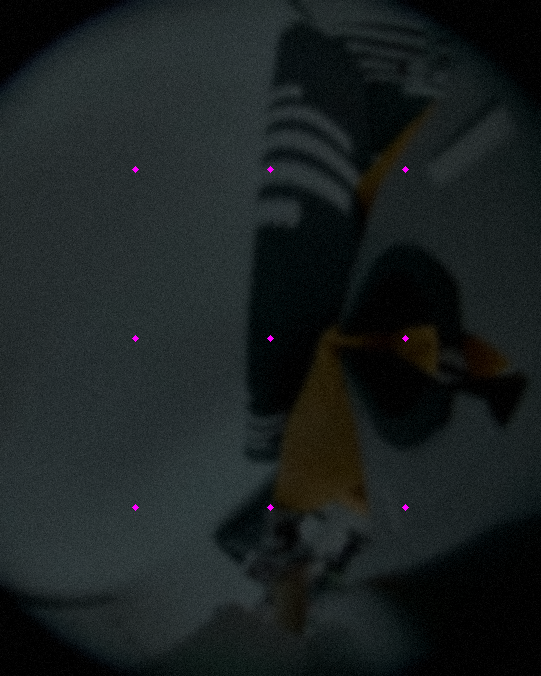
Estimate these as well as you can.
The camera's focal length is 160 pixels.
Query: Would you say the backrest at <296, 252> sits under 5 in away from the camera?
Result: No.
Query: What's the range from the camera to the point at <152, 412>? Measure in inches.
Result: 8.3 in.
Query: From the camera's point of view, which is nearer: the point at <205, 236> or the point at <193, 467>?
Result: The point at <205, 236>.
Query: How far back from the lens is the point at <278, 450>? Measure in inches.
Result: 21.0 in.
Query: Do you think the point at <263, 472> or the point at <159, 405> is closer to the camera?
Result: The point at <159, 405>.
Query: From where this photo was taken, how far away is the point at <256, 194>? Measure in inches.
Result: 7.8 in.
